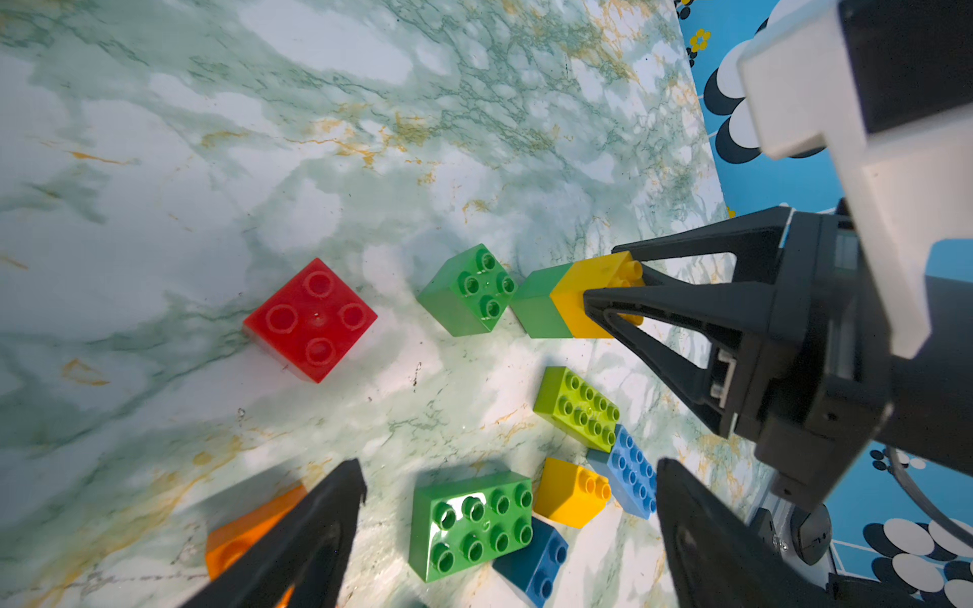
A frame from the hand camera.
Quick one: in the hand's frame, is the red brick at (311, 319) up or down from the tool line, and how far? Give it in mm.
22 millimetres up

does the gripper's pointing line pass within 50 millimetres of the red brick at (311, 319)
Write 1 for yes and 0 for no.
0

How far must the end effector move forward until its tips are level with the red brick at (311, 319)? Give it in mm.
44 millimetres

